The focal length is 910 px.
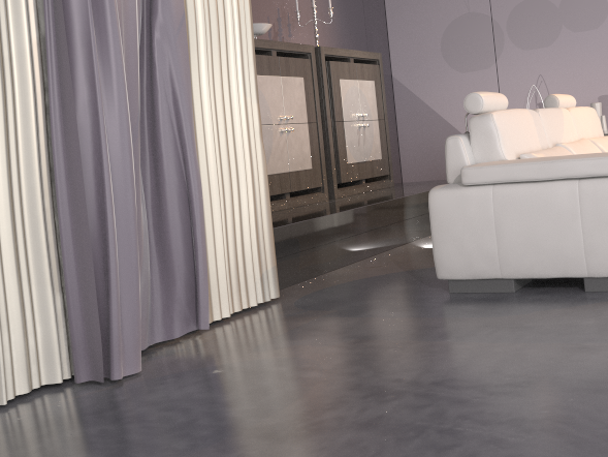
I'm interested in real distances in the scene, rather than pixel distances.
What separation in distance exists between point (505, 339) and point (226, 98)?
1.60m

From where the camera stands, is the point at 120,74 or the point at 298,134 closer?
the point at 120,74

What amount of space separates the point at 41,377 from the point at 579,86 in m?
5.89

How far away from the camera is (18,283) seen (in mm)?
2825

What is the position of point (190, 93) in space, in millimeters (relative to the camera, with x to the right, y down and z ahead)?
(-424, -501, 3375)

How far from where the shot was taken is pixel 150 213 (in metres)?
3.36

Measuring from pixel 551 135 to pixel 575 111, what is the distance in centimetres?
82

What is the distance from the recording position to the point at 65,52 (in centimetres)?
278

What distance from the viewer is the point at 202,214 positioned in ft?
11.1

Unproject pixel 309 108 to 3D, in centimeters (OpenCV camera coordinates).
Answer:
(3, -81, 610)

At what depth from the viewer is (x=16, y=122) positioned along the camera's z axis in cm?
286

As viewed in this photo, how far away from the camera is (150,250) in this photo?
3.36 metres

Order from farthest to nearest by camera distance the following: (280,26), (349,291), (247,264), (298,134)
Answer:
(280,26) → (298,134) → (349,291) → (247,264)

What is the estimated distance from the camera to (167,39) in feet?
10.8

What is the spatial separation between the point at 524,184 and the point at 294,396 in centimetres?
161

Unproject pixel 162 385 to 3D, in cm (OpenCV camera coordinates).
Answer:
(-43, 47, 284)

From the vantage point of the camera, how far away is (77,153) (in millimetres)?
2820

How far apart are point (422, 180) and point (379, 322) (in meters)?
5.06

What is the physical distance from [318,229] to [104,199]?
6.89ft

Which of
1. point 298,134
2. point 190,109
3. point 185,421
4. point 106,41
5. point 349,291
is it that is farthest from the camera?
point 298,134

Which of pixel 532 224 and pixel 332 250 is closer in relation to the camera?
pixel 532 224

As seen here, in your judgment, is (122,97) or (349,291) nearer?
(122,97)

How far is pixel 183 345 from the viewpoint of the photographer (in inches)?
134
